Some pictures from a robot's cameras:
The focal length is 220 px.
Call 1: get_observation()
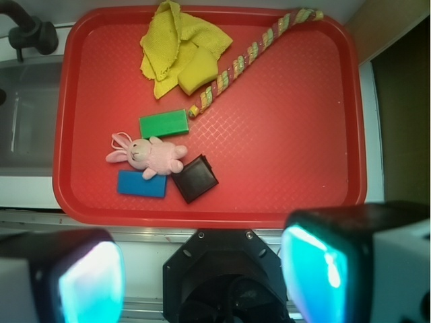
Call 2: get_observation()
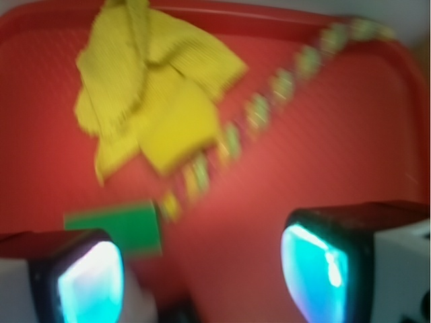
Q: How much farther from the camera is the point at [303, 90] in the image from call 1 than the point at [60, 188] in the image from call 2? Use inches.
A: 5.4
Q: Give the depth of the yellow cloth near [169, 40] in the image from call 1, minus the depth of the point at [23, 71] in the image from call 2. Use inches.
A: 4.6
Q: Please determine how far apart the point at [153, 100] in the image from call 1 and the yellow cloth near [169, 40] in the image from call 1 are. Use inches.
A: 3.2
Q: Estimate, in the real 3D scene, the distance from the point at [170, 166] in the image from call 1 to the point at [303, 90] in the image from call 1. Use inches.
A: 8.2
